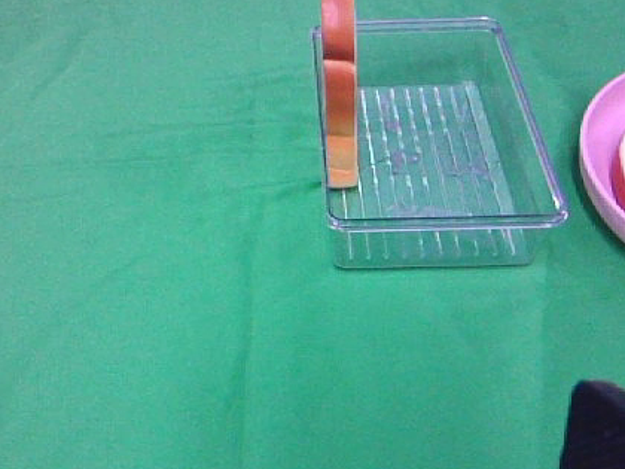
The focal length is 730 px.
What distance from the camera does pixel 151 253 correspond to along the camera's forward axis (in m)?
0.456

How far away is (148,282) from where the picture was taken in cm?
44.1

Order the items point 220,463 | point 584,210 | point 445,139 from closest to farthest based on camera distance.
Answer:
point 220,463, point 584,210, point 445,139

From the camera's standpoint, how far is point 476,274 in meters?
0.450

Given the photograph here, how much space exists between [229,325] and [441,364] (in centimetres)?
12.1

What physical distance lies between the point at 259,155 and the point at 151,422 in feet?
0.682

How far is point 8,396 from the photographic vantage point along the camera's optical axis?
0.391 m

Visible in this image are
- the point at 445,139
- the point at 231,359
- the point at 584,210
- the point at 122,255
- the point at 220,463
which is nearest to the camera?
the point at 220,463

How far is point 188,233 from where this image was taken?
1.531ft

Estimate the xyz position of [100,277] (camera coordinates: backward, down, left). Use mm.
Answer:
(-443, 26, 130)

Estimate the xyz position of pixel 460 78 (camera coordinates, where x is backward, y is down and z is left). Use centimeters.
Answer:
(-56.4, -11.8, -11.1)

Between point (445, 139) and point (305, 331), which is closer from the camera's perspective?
point (305, 331)

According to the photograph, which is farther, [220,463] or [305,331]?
[305,331]

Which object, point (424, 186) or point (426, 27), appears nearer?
point (424, 186)

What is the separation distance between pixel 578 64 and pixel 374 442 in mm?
356

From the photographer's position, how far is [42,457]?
36.9 cm

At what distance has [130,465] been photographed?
1.207 feet

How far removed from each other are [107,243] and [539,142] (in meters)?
0.271

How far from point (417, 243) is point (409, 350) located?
0.067 meters

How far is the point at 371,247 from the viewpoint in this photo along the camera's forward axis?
1.452 ft

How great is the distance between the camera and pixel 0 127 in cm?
52.9

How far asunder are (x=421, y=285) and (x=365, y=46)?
7.81 inches

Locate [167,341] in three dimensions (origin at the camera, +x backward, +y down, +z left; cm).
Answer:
(-41.5, 6.1, 8.3)
